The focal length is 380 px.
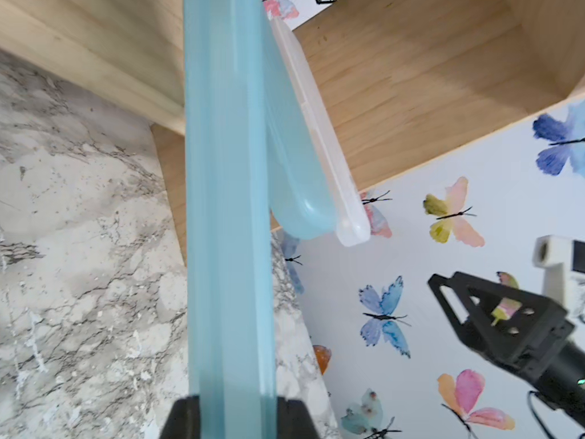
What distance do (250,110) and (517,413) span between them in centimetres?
81.8

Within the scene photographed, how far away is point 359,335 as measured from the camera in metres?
0.826

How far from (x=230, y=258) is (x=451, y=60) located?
1.239 ft

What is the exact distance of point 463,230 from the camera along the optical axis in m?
0.767

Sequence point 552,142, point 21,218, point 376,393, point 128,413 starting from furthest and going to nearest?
point 376,393, point 552,142, point 128,413, point 21,218

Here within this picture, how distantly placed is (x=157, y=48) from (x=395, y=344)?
29.77 inches

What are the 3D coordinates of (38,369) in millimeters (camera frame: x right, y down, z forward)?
(-191, 106, 267)

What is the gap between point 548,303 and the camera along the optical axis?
1.165 feet

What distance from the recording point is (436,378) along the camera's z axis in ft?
2.542

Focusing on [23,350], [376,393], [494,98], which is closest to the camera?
[23,350]

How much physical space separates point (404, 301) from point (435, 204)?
186mm

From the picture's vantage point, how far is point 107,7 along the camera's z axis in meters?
0.123

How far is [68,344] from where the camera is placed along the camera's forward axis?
11.65 inches

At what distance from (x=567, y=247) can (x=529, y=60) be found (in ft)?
0.561

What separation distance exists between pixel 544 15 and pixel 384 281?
0.556 meters

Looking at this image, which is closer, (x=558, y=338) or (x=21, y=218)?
(x=21, y=218)

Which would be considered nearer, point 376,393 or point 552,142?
point 552,142

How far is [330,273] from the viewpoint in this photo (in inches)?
33.44

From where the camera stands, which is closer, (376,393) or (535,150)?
(535,150)

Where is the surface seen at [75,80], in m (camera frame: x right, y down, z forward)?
(-0.067, -0.040, 0.107)

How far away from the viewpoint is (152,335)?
392 mm

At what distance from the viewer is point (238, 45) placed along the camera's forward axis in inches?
3.35

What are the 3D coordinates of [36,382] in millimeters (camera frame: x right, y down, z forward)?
(-190, 113, 263)
